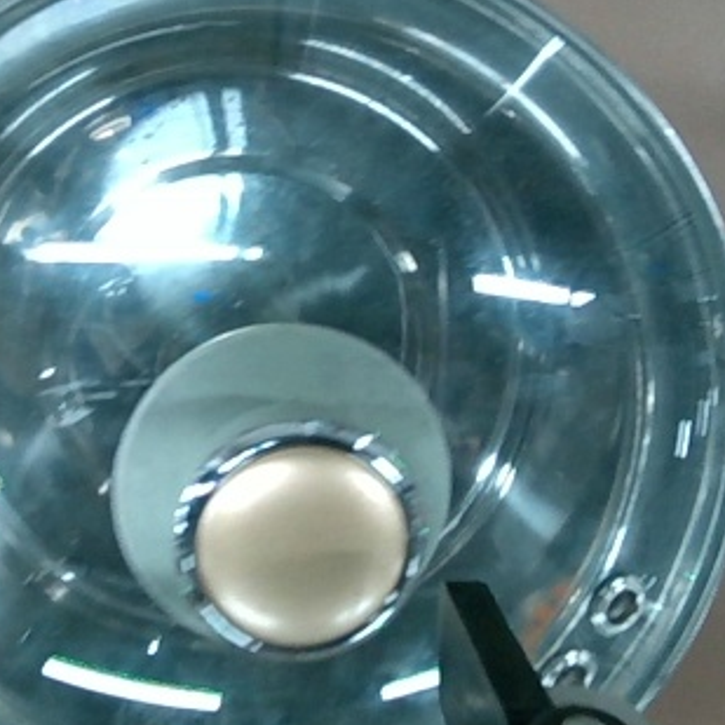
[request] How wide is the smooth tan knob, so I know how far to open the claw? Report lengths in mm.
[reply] 36
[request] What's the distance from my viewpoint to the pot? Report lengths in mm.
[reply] 204
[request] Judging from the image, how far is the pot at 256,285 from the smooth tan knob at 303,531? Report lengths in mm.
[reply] 63
